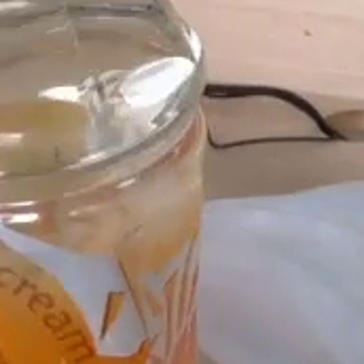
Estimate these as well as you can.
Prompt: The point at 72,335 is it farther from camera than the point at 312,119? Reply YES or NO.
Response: NO.

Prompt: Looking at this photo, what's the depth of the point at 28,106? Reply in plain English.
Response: It's roughly 9.5 cm from the lens.

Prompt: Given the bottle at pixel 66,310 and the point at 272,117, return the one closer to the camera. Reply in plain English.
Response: That's the bottle at pixel 66,310.

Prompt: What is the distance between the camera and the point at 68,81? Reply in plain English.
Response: Maybe 9.5 cm.

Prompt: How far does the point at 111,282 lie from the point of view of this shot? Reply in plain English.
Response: Approximately 10.6 cm.

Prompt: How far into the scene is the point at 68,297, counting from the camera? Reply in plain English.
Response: That's 10.5 cm.

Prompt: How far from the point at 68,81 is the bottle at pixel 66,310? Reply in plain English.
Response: Just about 3.6 cm.

